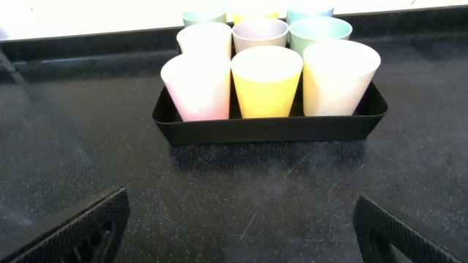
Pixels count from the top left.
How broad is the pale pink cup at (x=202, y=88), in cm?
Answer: Maybe 7 cm.
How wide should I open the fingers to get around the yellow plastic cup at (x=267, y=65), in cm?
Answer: 7 cm, roughly.
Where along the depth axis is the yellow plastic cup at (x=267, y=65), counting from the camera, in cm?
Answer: 28 cm or so.
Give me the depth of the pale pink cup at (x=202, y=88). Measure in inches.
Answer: About 9 in.
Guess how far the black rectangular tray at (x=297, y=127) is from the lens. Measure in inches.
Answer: 10 in.
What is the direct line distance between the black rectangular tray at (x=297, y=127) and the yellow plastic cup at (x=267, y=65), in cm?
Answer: It comes to 8 cm.
